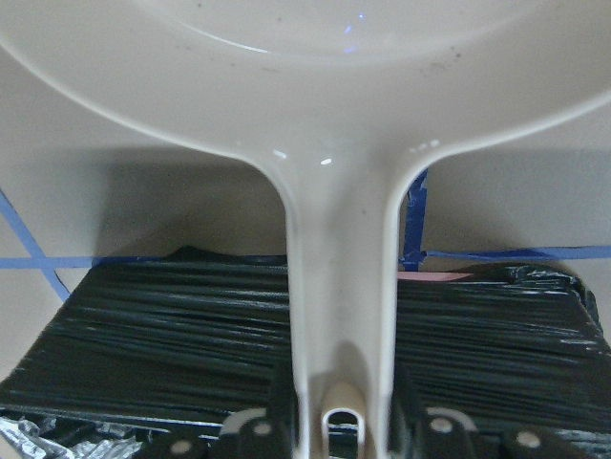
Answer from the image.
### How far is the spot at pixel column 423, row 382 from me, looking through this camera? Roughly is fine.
Roughly 8 in from the viewpoint.

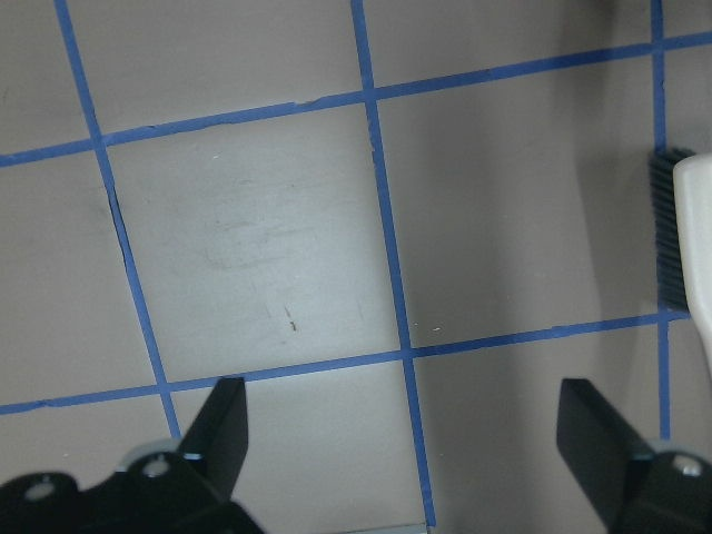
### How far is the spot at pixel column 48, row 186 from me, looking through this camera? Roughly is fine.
Roughly 18 in from the viewpoint.

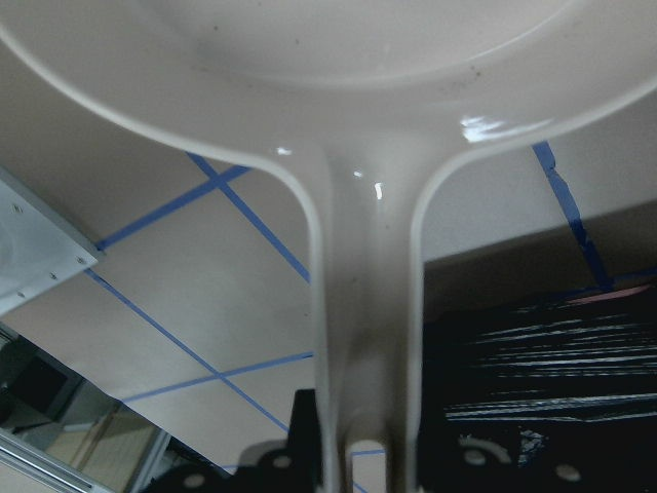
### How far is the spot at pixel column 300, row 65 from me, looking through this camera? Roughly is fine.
Roughly 7 in from the viewpoint.

